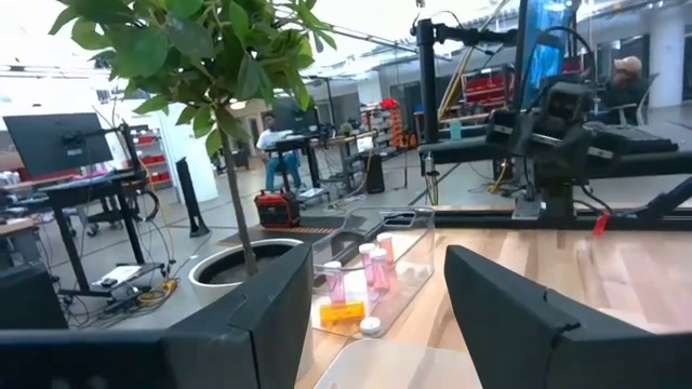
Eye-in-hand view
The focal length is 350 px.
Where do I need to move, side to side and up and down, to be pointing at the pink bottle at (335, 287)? 3.1cm left, 24.7cm down
